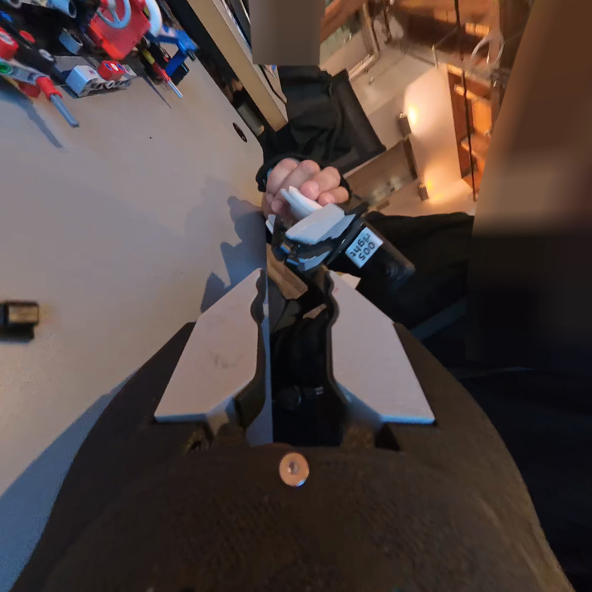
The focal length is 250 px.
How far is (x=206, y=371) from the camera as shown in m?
0.07

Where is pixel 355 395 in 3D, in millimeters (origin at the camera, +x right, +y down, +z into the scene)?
(16, 27, 68)

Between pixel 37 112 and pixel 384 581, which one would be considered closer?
pixel 384 581

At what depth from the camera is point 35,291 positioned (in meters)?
0.10

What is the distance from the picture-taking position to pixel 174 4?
1.253 feet

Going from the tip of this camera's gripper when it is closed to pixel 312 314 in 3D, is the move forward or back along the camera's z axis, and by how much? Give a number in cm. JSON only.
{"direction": "forward", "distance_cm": 41.7}

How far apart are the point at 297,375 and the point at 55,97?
11.75 inches

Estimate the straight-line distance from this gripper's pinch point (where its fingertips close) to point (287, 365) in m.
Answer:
0.19

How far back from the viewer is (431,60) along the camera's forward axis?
171.73 inches

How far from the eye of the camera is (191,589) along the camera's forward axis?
3.7 cm

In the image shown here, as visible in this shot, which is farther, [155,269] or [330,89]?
[330,89]

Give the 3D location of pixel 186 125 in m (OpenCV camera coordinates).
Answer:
(-0.123, -0.192, 0.280)

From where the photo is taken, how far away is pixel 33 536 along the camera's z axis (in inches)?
3.02

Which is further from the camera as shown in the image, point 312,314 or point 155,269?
point 312,314

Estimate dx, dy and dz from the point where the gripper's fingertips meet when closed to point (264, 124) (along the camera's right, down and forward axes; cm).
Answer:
(-7.2, -37.4, 41.1)

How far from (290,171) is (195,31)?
389 mm

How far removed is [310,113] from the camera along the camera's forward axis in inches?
36.31

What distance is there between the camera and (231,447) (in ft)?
0.18

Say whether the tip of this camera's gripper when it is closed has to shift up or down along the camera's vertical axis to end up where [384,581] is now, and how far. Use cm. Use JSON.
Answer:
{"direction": "down", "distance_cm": 5.8}

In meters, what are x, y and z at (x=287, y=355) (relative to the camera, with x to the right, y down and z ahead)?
(-0.011, 0.078, 0.323)

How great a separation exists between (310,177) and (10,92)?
7.70 inches

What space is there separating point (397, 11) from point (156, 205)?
7.56 metres

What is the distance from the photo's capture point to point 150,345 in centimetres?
13.5

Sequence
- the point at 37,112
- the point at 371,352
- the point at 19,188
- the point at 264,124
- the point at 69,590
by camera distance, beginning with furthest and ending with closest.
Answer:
the point at 264,124, the point at 37,112, the point at 19,188, the point at 371,352, the point at 69,590

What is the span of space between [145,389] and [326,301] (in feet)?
0.27

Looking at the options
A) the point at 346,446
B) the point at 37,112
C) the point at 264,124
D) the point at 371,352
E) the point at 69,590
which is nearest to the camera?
the point at 69,590

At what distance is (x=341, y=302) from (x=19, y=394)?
12.2cm
